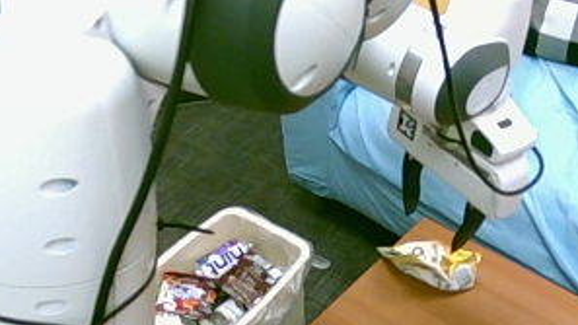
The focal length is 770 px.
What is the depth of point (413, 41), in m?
0.704
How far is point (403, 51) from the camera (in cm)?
70.7
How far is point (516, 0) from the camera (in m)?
0.727
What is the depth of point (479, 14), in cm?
71.2
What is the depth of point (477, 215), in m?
0.904
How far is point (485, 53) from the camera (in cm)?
70.5
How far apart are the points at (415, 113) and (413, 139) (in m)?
0.186
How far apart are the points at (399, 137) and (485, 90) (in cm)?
22.3
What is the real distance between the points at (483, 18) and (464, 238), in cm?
29.9
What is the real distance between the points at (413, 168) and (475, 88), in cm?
25.1
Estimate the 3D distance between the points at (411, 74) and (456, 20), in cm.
6.6
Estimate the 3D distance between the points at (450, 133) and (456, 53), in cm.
14.9
